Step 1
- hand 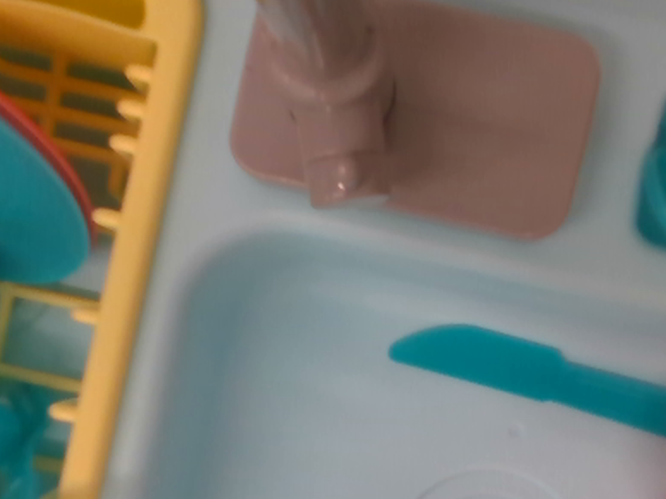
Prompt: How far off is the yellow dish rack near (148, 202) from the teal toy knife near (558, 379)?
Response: About 13.8 cm.

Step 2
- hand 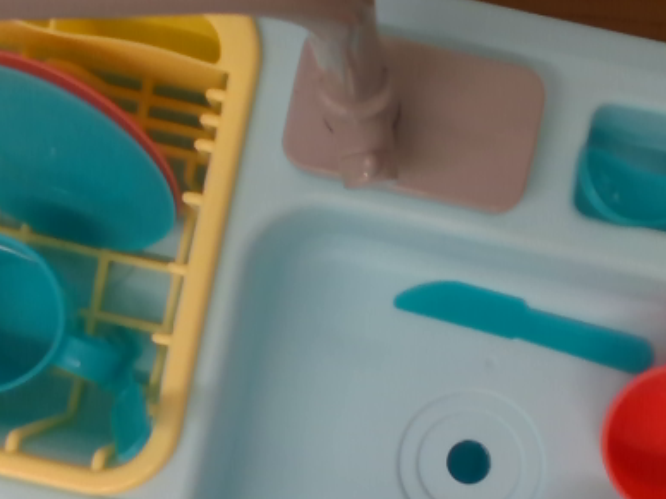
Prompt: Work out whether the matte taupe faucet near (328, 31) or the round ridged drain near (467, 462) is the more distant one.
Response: The round ridged drain.

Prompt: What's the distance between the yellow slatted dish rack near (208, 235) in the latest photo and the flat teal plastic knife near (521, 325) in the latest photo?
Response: About 13.8 cm.

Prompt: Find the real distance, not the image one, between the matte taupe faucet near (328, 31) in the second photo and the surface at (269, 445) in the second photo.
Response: About 22.6 cm.

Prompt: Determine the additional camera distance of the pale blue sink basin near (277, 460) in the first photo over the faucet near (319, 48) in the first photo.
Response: About 13.2 cm.

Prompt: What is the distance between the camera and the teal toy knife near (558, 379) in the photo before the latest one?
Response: About 32.0 cm.

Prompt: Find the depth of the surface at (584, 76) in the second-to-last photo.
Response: About 25.1 cm.

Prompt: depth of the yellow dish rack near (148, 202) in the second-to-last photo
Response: About 26.4 cm.

